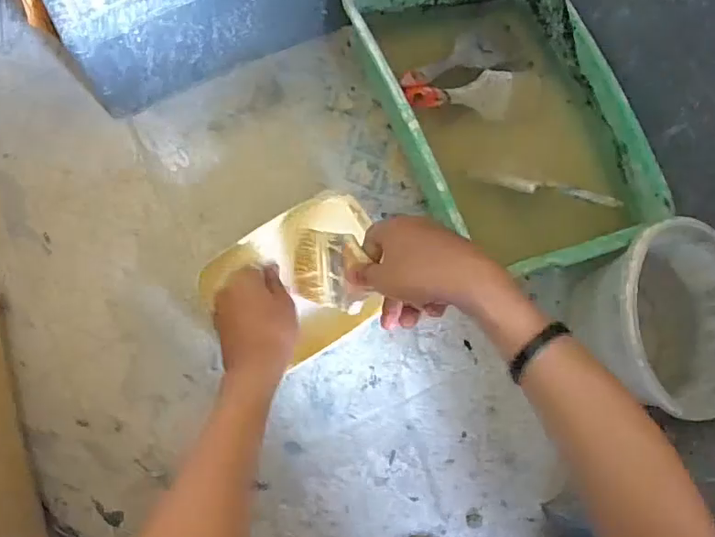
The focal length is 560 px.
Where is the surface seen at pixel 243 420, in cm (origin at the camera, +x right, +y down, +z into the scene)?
(-7.9, 10.7, 37.9)

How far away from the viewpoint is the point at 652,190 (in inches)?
25.09

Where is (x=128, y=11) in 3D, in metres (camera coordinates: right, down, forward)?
(-0.216, -0.273, 0.502)

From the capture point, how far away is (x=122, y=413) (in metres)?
0.59

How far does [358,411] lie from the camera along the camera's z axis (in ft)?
2.09

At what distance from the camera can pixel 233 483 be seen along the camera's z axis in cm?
32.8

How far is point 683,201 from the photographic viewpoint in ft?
2.00

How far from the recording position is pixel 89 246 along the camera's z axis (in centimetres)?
62.9

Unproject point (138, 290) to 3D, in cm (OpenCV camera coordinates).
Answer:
(-25.6, 2.3, 62.6)

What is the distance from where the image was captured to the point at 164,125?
2.235 ft

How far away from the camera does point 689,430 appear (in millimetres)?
508

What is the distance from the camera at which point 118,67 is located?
567mm

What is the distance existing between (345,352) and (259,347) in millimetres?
224

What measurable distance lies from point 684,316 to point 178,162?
2.217 ft
